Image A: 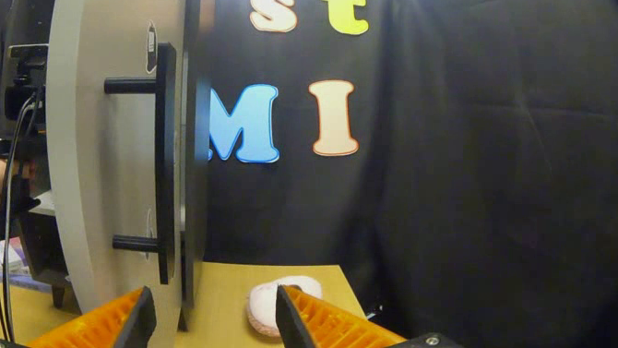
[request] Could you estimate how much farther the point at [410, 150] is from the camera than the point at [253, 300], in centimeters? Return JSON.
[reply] {"value_cm": 42.8}
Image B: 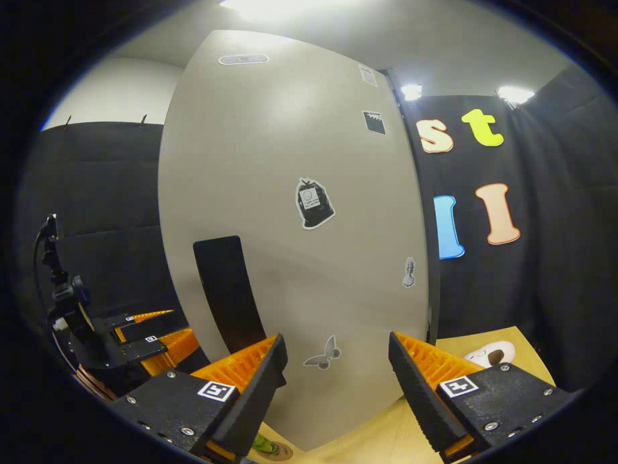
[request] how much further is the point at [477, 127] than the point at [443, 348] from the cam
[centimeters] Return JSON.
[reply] {"value_cm": 19.0}
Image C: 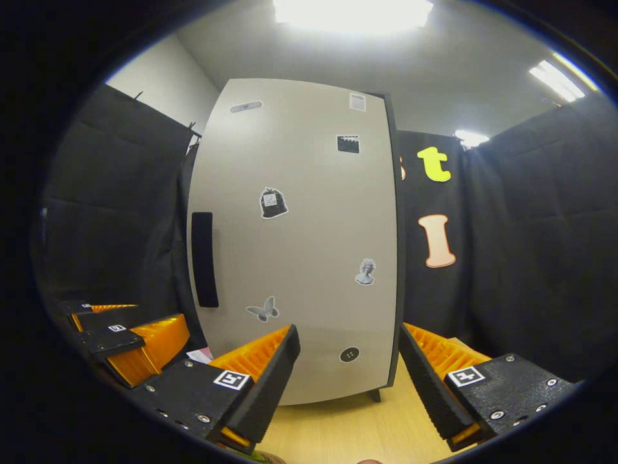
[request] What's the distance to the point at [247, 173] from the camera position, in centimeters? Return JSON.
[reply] {"value_cm": 26.6}
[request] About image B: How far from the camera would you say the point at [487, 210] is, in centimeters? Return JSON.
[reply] {"value_cm": 68.2}
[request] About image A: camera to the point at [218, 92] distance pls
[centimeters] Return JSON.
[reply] {"value_cm": 92.2}
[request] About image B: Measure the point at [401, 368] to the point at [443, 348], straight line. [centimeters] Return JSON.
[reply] {"value_cm": 70.0}
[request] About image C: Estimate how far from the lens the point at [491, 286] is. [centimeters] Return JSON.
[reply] {"value_cm": 67.9}
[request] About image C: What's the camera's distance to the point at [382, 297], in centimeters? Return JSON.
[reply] {"value_cm": 34.5}
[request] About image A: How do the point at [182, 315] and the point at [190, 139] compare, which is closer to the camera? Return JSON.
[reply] {"value": "point at [190, 139]"}
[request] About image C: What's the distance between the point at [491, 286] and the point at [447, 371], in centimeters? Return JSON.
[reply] {"value_cm": 103.9}
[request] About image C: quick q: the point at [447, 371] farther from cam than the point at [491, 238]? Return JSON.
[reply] {"value": false}
